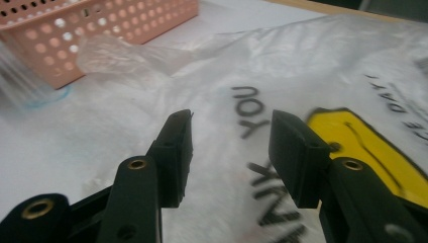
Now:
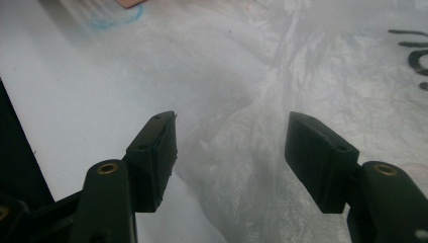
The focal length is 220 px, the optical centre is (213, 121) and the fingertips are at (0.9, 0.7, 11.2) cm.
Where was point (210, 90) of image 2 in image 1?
[114, 144]
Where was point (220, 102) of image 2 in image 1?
[120, 151]
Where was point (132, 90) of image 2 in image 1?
[56, 152]
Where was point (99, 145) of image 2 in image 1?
[26, 196]
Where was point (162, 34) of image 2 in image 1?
[82, 107]
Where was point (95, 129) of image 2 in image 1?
[24, 185]
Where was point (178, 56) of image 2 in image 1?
[93, 122]
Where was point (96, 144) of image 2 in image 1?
[24, 196]
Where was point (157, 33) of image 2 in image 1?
[80, 106]
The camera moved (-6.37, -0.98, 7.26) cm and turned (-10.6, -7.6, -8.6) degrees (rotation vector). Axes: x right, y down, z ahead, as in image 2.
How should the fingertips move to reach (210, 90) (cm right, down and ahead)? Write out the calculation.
In image 1: (114, 144)
Lens distortion: small
Corrected for the turn = (114, 144) rotated by (10.6, 7.6, 8.6) degrees = (148, 91)
Disparity in x = 148 - 210 = -62 px
Pixels from centre = 148 - 213 = -65 px
Depth = (focal length * move right - pixels from centre * move ahead) / disparity = (220 * (-6.37) - (-65) * 7.26) / (-62) = (-1401.4 - (-471.9)) / (-62) = -929.5 / (-62) = 15.0 cm
Right of the camera = (x - centre x) * depth / focal length = (210 - 213) * 15.0 / 220 = -0.2 cm
Down from the camera = (y - centre y) * depth / focal length = (90 - 121) * 15.0 / 220 = -2.1 cm
Offset = (right, down, depth) - fingertips = (-0.2, -2.1, 15.0) - (0.9, 0.7, 11.2) = (-1.1, -2.8, 3.8) cm
If I closed now, would that point be between the fingertips? no
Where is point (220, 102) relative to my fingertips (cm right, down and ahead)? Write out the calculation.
In image 1: (120, 151)
Lens distortion: small
Corrected for the turn = (120, 151) rotated by (10.6, 7.6, 8.6) degrees = (153, 98)
Disparity in x = 153 - 220 = -67 px
Pixels from centre = 153 - 213 = -60 px
Depth = (focal length * move right - pixels from centre * move ahead) / disparity = (220 * (-6.37) - (-60) * 7.26) / (-67) = (-1401.4 - (-435.6)) / (-67) = -965.8 / (-67) = 14.4 cm
Right of the camera = (x - centre x) * depth / focal length = (220 - 213) * 14.4 / 220 = 0.5 cm
Down from the camera = (y - centre y) * depth / focal length = (102 - 121) * 14.4 / 220 = -1.2 cm
Offset = (right, down, depth) - fingertips = (0.5, -1.2, 14.4) - (0.9, 0.7, 11.2) = (-0.4, -1.9, 3.2) cm
If I closed now, would that point be between the fingertips? no
